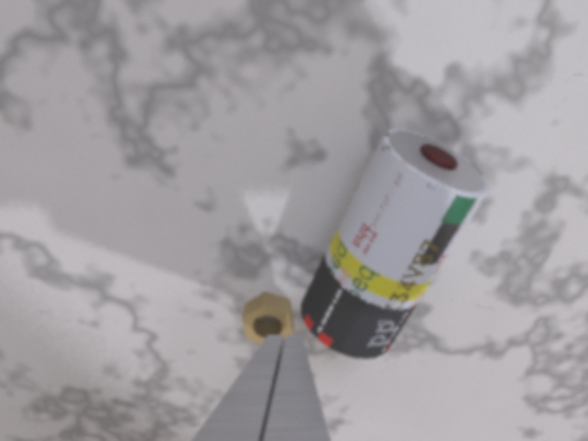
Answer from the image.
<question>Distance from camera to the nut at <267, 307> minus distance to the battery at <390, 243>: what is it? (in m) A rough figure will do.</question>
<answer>0.03</answer>
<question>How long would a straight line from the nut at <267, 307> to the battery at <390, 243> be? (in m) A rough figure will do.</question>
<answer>0.05</answer>
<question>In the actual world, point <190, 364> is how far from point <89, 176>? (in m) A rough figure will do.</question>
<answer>0.06</answer>
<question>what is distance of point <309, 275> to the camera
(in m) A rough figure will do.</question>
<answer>0.16</answer>
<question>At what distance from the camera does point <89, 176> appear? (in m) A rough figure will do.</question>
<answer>0.15</answer>
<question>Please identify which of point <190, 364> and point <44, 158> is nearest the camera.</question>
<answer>point <44, 158></answer>
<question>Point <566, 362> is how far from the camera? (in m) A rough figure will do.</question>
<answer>0.17</answer>
